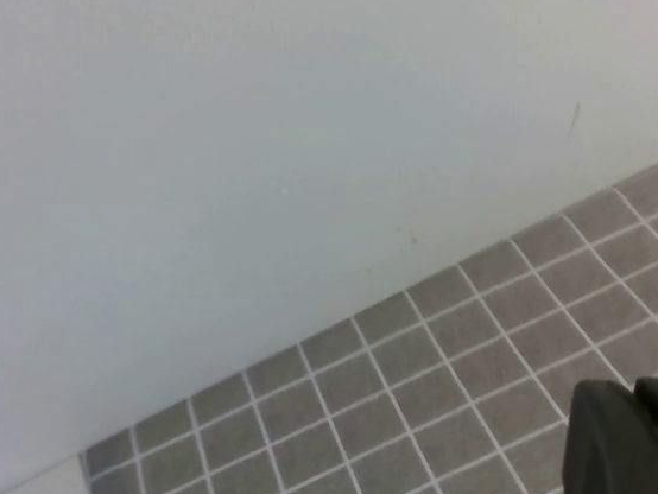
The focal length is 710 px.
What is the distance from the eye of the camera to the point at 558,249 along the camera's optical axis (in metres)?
0.624

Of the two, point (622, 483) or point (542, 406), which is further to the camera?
point (542, 406)

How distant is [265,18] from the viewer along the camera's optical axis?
0.410m

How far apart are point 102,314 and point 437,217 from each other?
0.275 meters

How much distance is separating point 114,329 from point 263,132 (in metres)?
0.196

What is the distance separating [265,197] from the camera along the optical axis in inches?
20.13

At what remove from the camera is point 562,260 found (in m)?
0.615

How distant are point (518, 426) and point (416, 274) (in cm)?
17.0

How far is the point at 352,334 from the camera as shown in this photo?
624mm

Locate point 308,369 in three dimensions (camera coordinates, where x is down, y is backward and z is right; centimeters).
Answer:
(10.5, -61.0, -1.8)

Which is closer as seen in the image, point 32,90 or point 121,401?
point 32,90

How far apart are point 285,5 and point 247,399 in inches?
13.17

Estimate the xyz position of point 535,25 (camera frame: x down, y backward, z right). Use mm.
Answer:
(-153, -497, 142)

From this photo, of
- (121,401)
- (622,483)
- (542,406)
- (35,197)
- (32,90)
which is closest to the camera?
(622,483)

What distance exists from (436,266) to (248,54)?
29.1cm

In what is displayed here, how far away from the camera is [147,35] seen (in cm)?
39.0

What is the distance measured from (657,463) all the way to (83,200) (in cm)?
42.3

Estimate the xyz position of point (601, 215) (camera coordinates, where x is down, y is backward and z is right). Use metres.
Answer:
(-0.028, -0.638, 0.242)

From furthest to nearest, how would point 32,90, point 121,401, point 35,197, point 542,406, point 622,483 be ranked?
point 121,401 → point 542,406 → point 35,197 → point 32,90 → point 622,483

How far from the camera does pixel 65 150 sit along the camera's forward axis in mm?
427

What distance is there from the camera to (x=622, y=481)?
0.081 metres

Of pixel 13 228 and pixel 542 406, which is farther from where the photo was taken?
pixel 542 406

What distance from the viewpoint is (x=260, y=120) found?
1.521 ft
